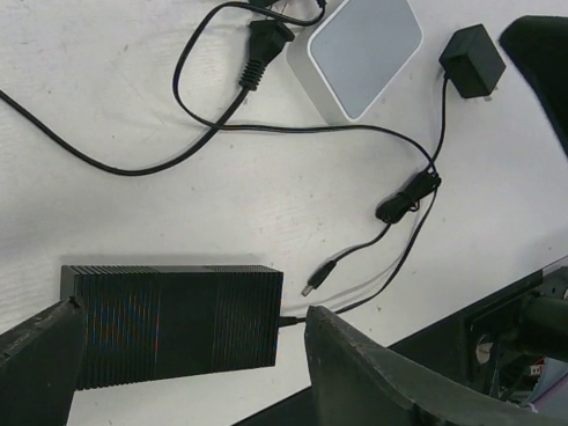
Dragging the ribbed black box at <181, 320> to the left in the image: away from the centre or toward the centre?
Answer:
Away from the centre.
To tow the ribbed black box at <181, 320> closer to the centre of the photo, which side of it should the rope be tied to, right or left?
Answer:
Right.
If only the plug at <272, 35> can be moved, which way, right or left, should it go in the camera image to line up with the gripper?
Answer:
Left.
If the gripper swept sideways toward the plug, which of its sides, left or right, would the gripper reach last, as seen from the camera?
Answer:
Right.
